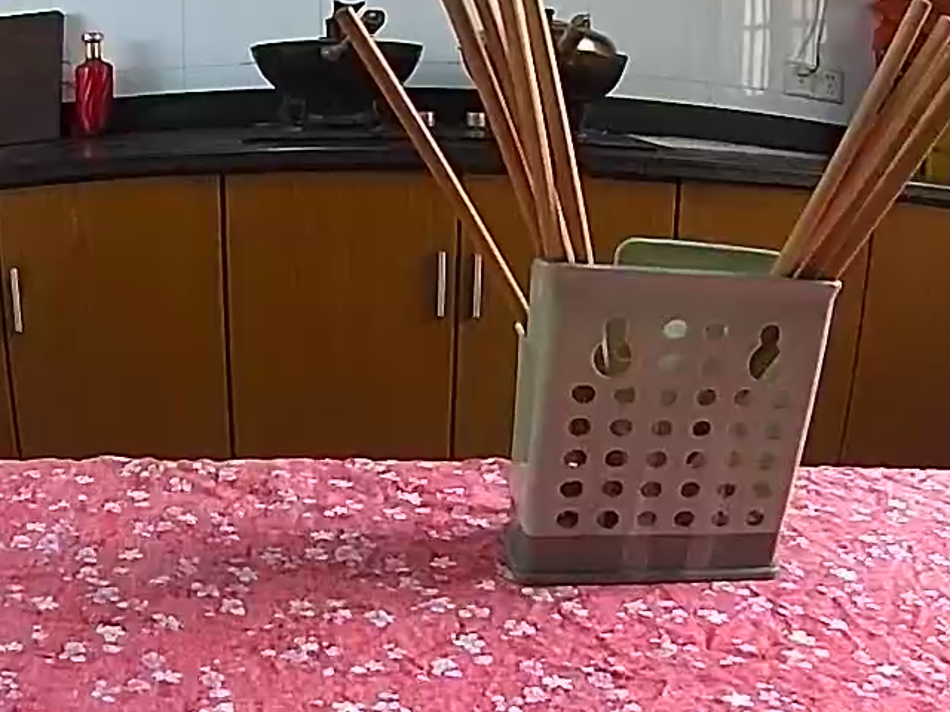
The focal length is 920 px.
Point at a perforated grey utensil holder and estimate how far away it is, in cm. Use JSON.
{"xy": [668, 368], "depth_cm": 34.9}
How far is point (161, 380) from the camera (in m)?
1.46
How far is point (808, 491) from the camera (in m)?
0.48
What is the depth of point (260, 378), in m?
1.48
